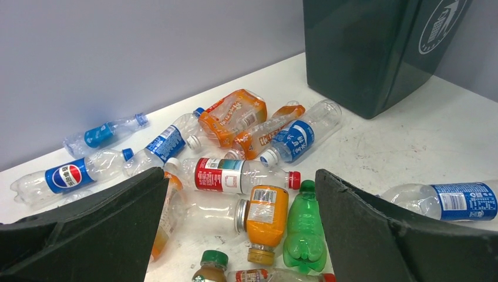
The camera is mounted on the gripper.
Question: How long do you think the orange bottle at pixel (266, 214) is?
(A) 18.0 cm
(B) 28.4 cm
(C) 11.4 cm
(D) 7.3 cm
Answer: (C)

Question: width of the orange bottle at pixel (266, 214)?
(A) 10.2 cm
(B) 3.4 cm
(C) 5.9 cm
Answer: (C)

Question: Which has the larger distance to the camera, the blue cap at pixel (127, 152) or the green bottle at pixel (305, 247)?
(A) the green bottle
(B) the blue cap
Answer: (B)

